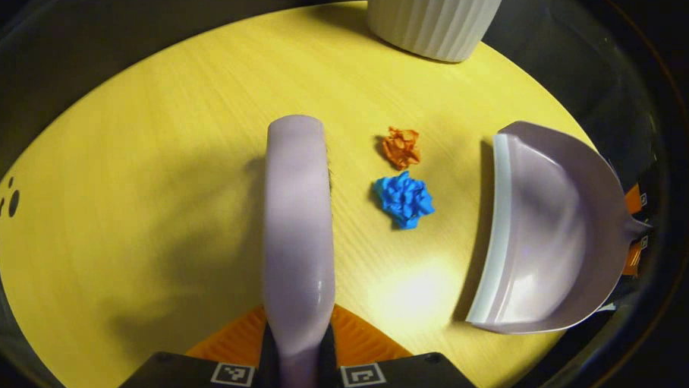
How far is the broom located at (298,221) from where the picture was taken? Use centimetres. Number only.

11.3

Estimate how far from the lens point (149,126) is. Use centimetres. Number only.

17.5

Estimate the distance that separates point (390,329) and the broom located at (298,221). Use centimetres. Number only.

12.3

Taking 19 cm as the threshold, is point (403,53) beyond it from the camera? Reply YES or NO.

YES

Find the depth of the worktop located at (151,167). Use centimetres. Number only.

16.3

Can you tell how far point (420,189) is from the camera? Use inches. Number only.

7.0

